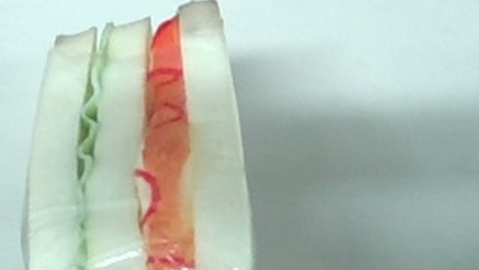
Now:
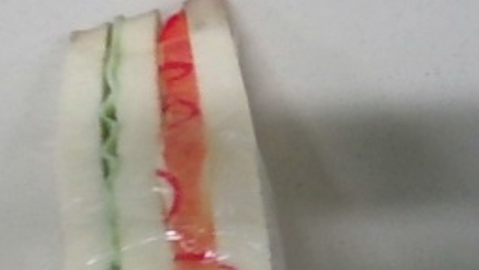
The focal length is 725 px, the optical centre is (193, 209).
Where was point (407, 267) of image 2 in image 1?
out of view
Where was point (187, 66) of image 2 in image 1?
moved
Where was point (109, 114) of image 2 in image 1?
moved
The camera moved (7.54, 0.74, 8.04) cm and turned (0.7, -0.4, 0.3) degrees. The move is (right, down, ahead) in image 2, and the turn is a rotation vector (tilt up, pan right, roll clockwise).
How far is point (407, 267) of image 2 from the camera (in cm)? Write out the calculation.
In image 1: out of view, so can't triangulate
Estimated depth: about 22.8 cm
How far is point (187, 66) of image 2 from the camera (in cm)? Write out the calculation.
In image 1: it moved, so can't triangulate
Estimated depth: about 19.2 cm
